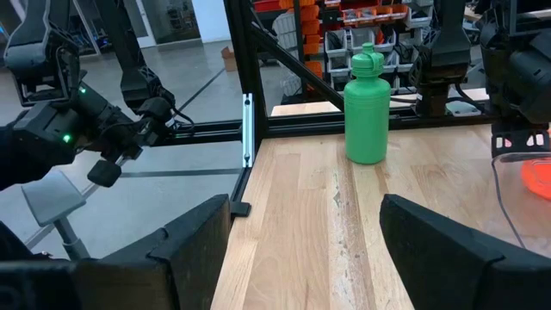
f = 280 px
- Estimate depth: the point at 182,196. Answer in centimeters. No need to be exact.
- It's about 183 cm away.
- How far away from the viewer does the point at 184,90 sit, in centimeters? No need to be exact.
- Around 365 cm.
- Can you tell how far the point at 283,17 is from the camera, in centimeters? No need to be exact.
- About 245 cm.
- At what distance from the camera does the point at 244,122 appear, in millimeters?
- Somewhere near 557 mm.
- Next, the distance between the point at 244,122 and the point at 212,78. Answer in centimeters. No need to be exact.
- About 363 cm apart.
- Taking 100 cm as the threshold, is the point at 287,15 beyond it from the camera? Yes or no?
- Yes.
